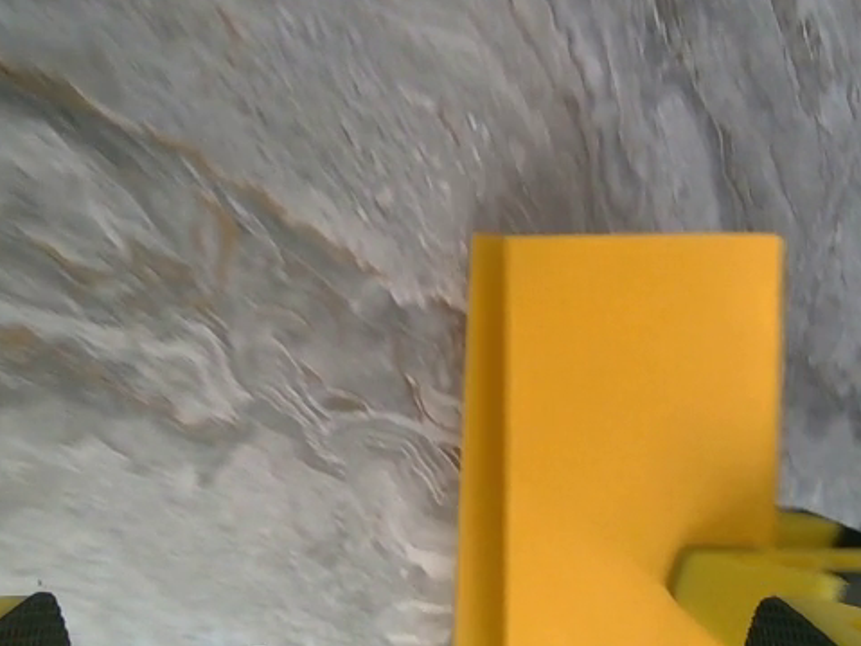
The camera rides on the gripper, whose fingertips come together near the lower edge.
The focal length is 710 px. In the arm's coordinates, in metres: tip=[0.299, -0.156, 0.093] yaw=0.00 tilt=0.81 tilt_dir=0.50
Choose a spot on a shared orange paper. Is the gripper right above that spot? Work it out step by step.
Shared orange paper: at (621, 477)
Where the gripper would land: (151, 506)
Offset right in the picture ≈ 0.121 m
Offset up in the picture ≈ -0.006 m (as if seen from straight overhead; perspective puts the point's pixel above the landing spot)
Picture right, in the arm's axes = (cos(yaw), sin(yaw)) = (cos(0.00), sin(0.00)) = (1.000, 0.000)
Picture up, in the arm's axes = (-sin(yaw), cos(yaw)) = (0.000, 1.000)
Move = offset right * picture right + offset up * picture up = 0.121 * (1.000, 0.000) + (-0.006) * (0.000, 1.000) = (0.121, -0.006) m
New position = tip + move = (0.299, -0.156) + (0.121, -0.006) = (0.420, -0.162) m
Distance to move = sqrt(0.121^2 + (-0.006)^2) = 0.121 m
Lined up (within 0.02 m)? 0.121 >= 0.02, so no
